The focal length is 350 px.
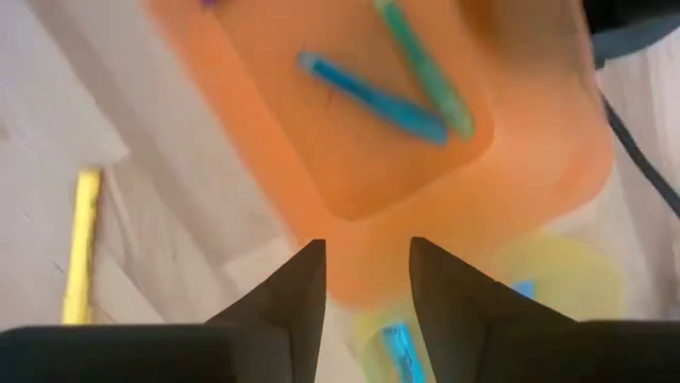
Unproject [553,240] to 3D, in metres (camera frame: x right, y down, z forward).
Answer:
(0.141, 0.030, 0.224)

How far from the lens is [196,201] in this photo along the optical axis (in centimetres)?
19.2

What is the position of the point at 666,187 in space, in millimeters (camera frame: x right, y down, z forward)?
(213, -5, 220)

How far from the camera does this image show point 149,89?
6.76 inches

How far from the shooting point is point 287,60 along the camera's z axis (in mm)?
173

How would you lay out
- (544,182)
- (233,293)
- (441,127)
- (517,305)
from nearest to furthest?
(517,305), (544,182), (441,127), (233,293)

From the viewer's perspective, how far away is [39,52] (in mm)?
162

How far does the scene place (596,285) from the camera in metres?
0.240

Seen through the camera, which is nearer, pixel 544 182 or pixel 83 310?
pixel 544 182

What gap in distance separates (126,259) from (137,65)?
0.355 feet

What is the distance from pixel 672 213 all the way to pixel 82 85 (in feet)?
1.180

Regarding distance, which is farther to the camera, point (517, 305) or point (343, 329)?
point (343, 329)

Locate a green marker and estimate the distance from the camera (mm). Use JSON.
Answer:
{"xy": [425, 66], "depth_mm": 176}

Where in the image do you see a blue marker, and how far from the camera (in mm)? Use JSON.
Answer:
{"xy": [372, 97], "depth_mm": 177}

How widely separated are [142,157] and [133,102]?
2.8 cm

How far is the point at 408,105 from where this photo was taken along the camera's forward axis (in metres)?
0.183

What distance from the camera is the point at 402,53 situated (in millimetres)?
178

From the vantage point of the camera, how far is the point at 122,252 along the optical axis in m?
0.197

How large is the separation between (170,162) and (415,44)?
142 mm
